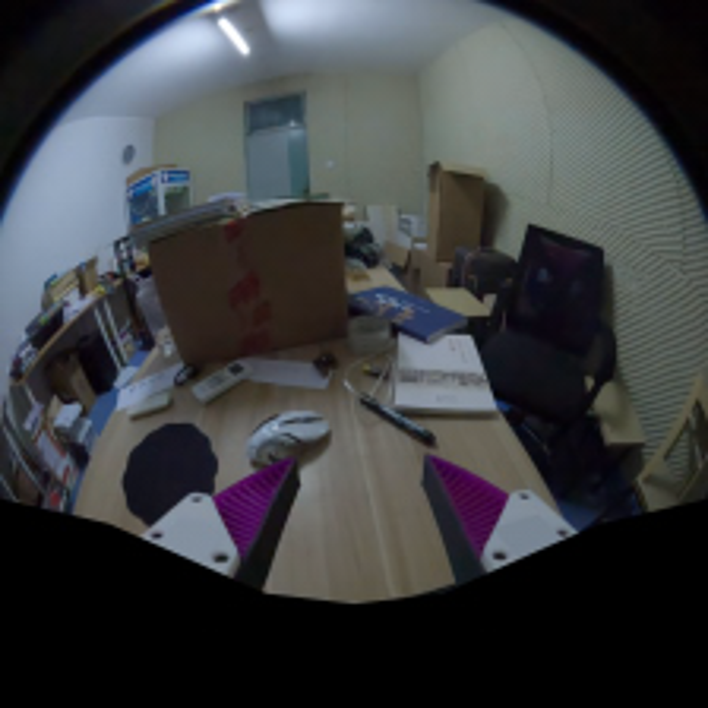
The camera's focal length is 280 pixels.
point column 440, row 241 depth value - 199 cm
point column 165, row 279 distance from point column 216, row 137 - 397 cm
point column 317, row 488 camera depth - 33 cm
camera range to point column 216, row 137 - 260 cm
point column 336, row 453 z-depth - 38 cm
